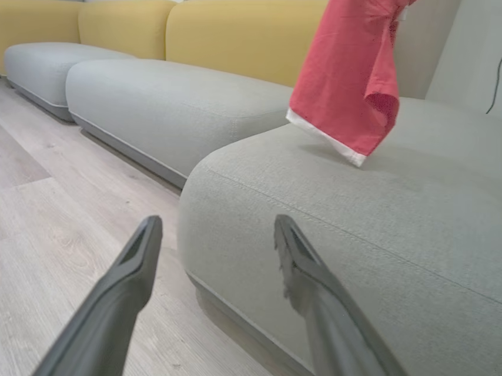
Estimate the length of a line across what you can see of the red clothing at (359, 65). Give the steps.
True span ≈ 13.2 cm
Edges: (309, 51), (395, 76)
Span in the image = sqrt((395 - 309)^2 + (76 - 51)^2) = 90 px
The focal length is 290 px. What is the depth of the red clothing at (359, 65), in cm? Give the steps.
Distance = focal length * true span / span in the image = 290 * 13.2 / 90 = 42.5 cm
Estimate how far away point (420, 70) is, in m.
1.150
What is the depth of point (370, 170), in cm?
45.3
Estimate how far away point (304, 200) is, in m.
0.405
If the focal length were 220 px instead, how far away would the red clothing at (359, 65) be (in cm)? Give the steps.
Distance = focal length * true span / span in the image = 220 * 13.2 / 90 = 32.3 cm
